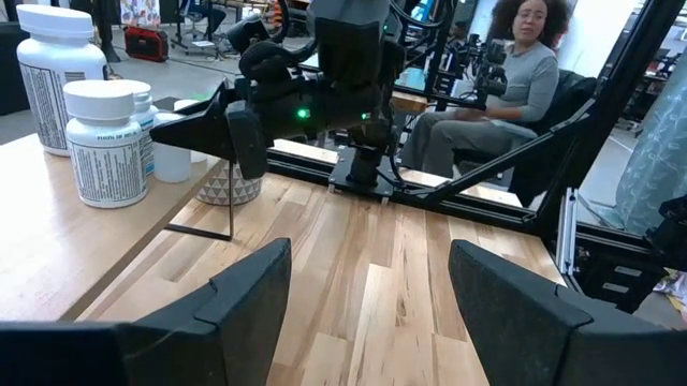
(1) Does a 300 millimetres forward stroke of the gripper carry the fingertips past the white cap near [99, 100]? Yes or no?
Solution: yes
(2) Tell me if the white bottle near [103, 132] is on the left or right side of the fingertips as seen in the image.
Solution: left
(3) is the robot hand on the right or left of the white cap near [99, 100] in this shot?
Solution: right
